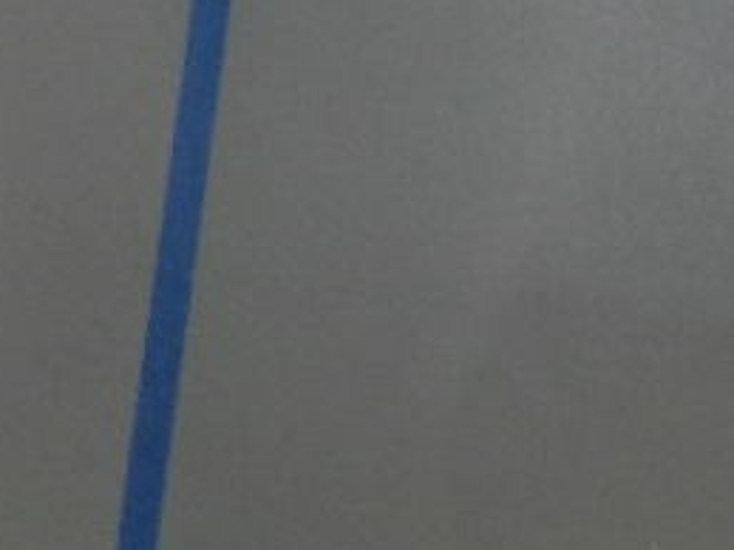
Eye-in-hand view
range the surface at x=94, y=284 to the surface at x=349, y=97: 3 in
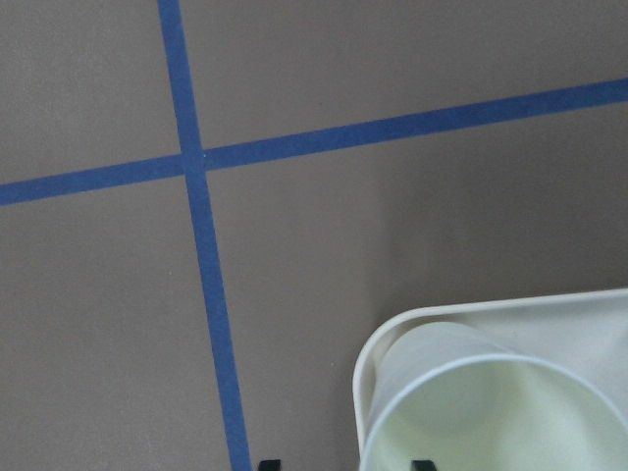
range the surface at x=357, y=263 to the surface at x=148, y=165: 4 in
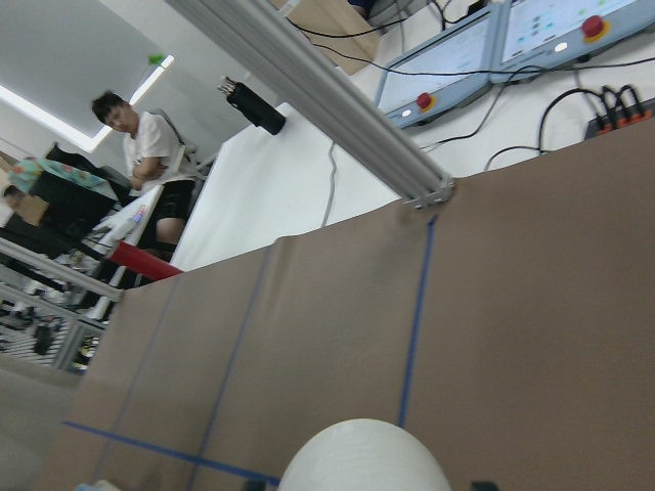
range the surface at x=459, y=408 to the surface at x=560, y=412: 4 in
